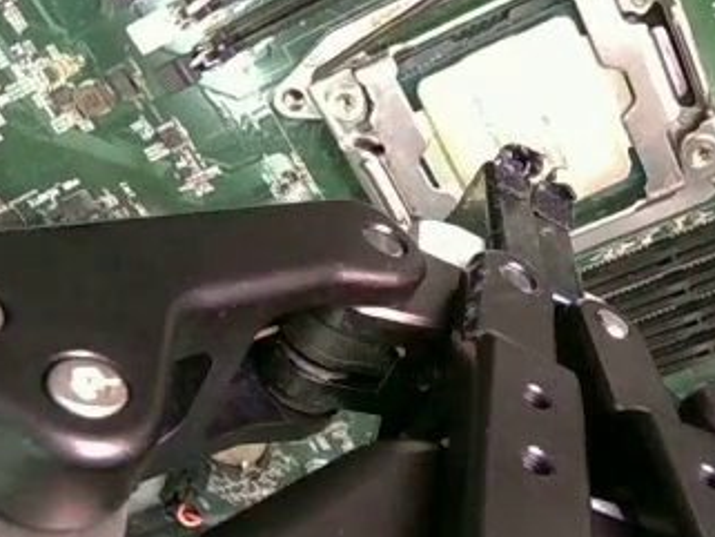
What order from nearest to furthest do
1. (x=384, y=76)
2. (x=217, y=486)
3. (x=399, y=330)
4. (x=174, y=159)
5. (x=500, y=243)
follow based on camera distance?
(x=399, y=330)
(x=500, y=243)
(x=384, y=76)
(x=174, y=159)
(x=217, y=486)

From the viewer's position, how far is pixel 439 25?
19.5 centimetres

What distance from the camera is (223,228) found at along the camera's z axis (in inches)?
4.03

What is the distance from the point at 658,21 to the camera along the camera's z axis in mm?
189

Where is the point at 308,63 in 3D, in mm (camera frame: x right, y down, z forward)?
(-11, -47, 206)

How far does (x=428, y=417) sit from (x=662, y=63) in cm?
12.2

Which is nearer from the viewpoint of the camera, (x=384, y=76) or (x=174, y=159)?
(x=384, y=76)

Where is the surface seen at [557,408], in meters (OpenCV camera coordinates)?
(0.022, 0.015, 0.093)

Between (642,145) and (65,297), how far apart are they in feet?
0.49

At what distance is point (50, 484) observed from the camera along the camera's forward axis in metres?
0.07

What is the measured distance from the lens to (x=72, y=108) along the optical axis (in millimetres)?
221

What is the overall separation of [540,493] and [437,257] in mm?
55

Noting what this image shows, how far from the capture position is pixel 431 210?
21.3cm

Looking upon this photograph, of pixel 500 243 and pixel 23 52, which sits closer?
pixel 500 243

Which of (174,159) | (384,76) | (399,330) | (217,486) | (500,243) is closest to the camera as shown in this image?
(399,330)

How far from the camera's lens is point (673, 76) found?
0.632 ft

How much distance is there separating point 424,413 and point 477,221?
5.7 centimetres

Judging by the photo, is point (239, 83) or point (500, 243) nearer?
point (500, 243)

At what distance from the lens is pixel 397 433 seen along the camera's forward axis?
112 millimetres

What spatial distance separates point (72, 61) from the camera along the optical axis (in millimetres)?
214

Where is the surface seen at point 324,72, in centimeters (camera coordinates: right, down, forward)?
(-0.7, -4.5, 20.3)

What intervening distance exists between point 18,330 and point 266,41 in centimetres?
14.2
